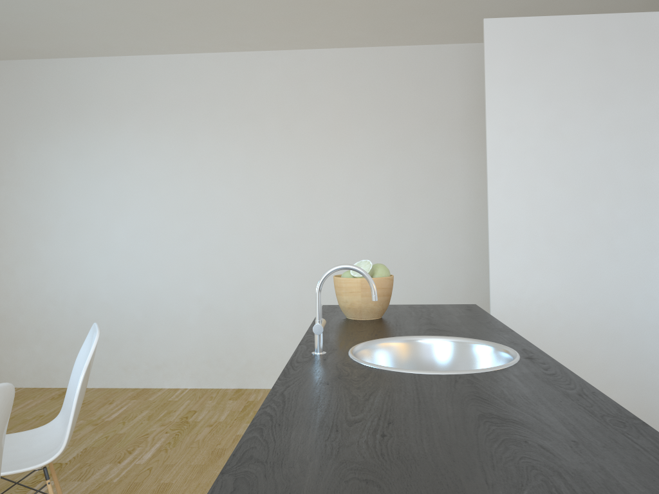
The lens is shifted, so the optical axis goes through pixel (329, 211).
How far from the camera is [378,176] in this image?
4.50 meters

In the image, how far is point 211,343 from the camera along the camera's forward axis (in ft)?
14.9

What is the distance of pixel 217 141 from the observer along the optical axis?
460cm

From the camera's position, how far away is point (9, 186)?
471 cm

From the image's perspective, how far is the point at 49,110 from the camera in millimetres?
4707

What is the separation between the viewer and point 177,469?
9.82 feet

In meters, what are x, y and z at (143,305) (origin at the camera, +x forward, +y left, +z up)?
(4.60, 1.50, -0.77)

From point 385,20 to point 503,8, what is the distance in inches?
30.9

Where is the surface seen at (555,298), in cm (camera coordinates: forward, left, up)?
(306, -121, -47)

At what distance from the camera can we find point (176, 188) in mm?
4609

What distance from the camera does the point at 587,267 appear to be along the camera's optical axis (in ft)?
10.0

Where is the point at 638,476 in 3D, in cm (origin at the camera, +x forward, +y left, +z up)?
(68, -37, -32)

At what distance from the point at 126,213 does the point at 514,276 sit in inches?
122

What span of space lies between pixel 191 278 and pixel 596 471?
13.6 ft

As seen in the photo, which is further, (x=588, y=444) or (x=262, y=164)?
(x=262, y=164)

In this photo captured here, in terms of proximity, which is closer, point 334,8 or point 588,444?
point 588,444

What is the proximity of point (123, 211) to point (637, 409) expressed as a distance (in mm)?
3827

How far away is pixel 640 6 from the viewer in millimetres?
3785

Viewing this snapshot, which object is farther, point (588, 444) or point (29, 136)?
point (29, 136)

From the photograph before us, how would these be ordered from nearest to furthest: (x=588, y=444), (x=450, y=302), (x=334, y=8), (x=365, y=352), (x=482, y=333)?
1. (x=588, y=444)
2. (x=365, y=352)
3. (x=482, y=333)
4. (x=334, y=8)
5. (x=450, y=302)

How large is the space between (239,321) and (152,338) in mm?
727

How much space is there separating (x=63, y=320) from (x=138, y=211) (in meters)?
1.08

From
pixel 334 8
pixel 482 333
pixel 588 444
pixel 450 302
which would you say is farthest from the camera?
pixel 450 302
